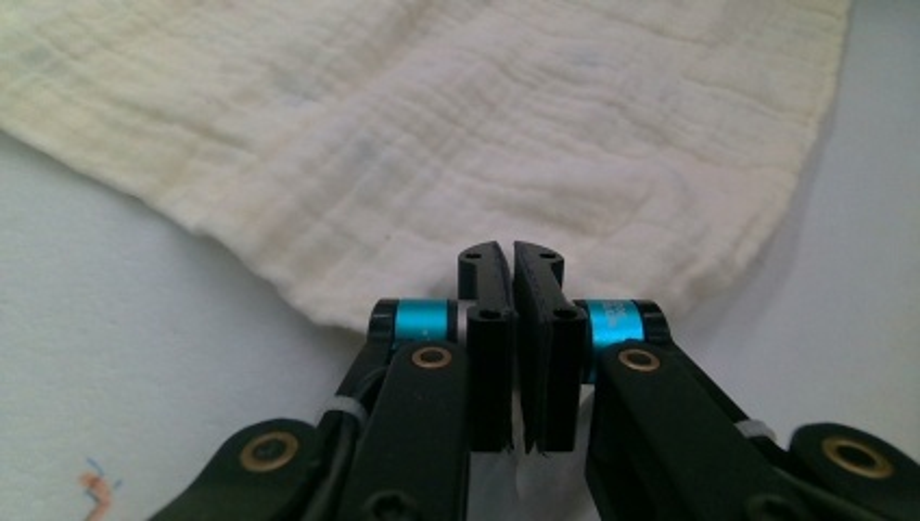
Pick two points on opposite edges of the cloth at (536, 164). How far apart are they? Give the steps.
True span: about 22.4 cm
Edge pixels: (70, 164), (803, 164)
Span in pixels = 803 - 70 = 733 px
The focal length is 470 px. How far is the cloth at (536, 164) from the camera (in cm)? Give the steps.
Depth = focal length * true span / span in pixels = 470 * 22.4 / 733 = 14.4 cm
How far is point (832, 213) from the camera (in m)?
0.142
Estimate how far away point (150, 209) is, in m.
0.128
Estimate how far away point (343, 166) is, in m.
0.139
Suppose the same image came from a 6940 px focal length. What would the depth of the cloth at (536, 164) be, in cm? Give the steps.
Depth = focal length * true span / span in pixels = 6940 * 22.4 / 733 = 212.1 cm
